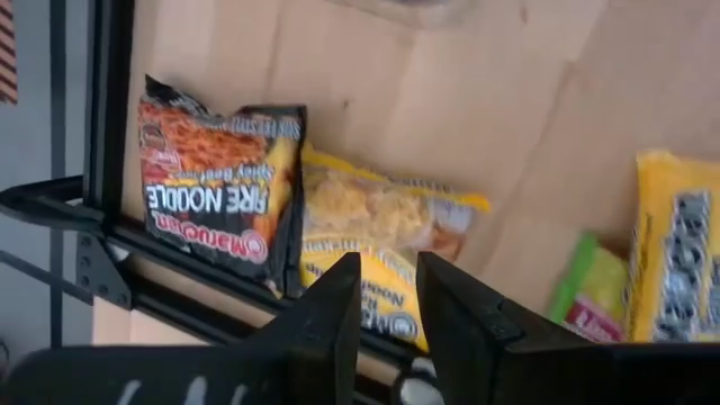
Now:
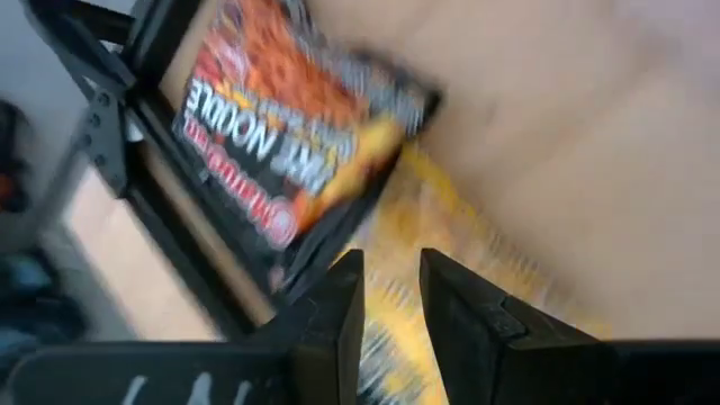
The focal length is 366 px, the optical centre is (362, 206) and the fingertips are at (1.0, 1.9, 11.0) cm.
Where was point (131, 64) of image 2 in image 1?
[94, 205]
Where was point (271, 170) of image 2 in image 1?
[229, 215]
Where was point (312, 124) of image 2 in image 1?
[239, 171]
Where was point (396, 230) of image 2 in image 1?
[325, 206]
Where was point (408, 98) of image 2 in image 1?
[285, 121]
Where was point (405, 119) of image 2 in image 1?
[291, 135]
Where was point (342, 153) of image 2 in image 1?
[267, 177]
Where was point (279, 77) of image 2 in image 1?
[203, 152]
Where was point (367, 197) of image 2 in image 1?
[297, 196]
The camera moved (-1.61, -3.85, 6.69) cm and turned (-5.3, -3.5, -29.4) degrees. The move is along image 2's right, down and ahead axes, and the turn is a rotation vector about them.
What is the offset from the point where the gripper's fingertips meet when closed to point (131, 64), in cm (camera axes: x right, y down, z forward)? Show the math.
Match in image 1: (94, 205)
Lens distortion: small
Without the rotation = (94, 205) rotated by (5.3, 3.5, 29.4) degrees = (163, 49)
Disparity in x = 163 - 131 = 32 px
Pixels from centre = 163 - 362 = -199 px
Depth = (focal length × move right - pixels from centre × move ahead) / disparity = (366 × (-1.61) - (-199) × 6.69) / 32 = (-589.26 - (-1331.31)) / 32 = 742.05 / 32 = 23.2 cm
Right of the camera ≈ -14.9 cm
Down from the camera ≈ -9.1 cm
Offset = (right, down, depth) - fingertips = (-14.9, -9.1, 23.2) - (1.0, 1.9, 11.0) = (-15.9, -11.0, 12.2) cm
Is that point where the fingertips would close? no
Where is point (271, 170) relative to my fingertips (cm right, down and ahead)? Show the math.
Match in image 1: (229, 215)
Lens distortion: small
Without the rotation = (229, 215) rotated by (5.3, 3.5, 29.4) degrees = (273, 122)
Disparity in y = 122 - 170 = -48 px
Pixels from centre = 122 - 206 = -84 px
Depth = (focal length × move down - pixels from centre × move ahead) / disparity = (366 × (-3.85) - (-84) × 6.69) / (-48) = (-1409.1 - (-561.96)) / (-48) = -847.14 / (-48) = 17.6 cm
Right of the camera = (x - centre x) × depth / focal length = (271 - 362) × 17.6 / 366 = -4.4 cm
Down from the camera = (y - centre y) × depth / focal length = (170 - 206) × 17.6 / 366 = -1.7 cm
Offset = (right, down, depth) - fingertips = (-4.4, -1.7, 17.6) - (1.0, 1.9, 11.0) = (-5.4, -3.6, 6.6) cm
Is that point where the fingertips would close? no
